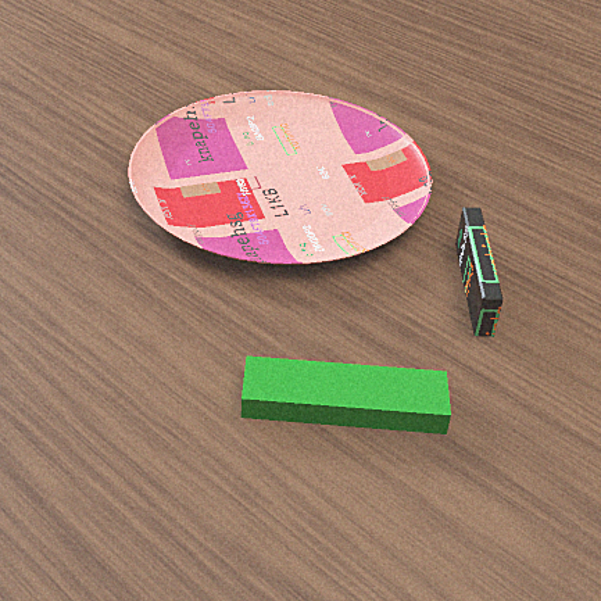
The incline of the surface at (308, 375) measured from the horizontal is 0 degrees.
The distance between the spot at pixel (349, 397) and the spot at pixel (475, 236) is 4 inches.
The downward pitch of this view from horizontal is 42 degrees.
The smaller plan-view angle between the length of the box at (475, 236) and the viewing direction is 4 degrees.
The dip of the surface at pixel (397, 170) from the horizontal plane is 17 degrees.
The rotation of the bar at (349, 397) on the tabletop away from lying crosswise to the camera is 2 degrees.
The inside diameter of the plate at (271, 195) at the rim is 6 inches.
